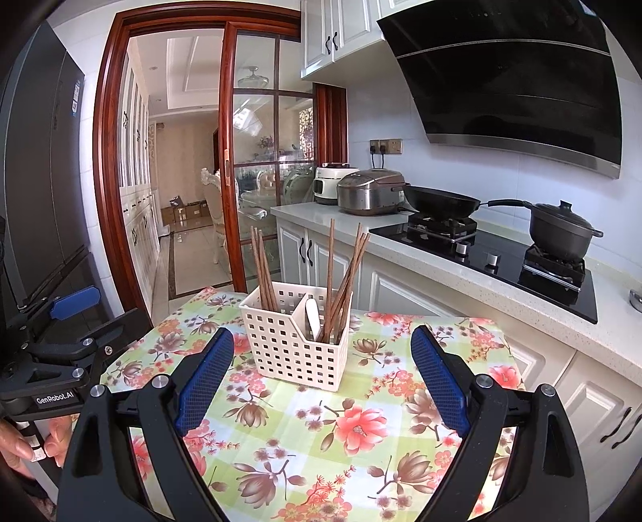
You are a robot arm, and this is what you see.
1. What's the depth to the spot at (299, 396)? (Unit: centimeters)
35.4 centimeters.
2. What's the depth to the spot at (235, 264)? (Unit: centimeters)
154.2 centimeters.
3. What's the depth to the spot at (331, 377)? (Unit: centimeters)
34.6 centimeters.
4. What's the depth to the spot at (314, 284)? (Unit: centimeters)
122.5 centimeters.
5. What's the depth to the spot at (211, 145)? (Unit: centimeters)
498.9 centimeters.
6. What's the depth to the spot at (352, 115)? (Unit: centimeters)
148.6 centimeters.
